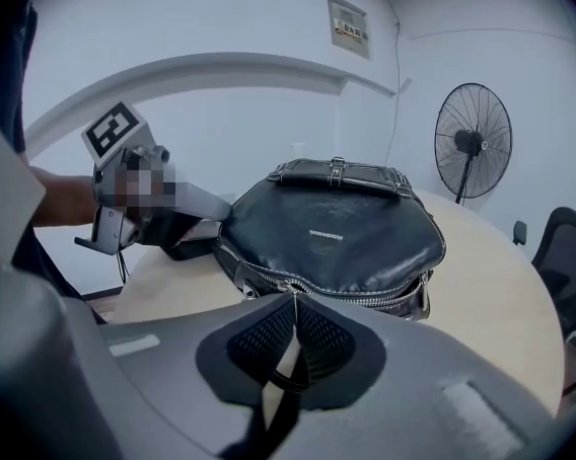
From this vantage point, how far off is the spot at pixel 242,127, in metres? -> 0.862m
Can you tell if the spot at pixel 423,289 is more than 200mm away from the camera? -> no
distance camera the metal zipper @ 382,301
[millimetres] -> 108mm
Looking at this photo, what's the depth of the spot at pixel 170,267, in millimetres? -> 244mm
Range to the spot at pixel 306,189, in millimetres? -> 235mm
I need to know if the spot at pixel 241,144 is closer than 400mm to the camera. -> no
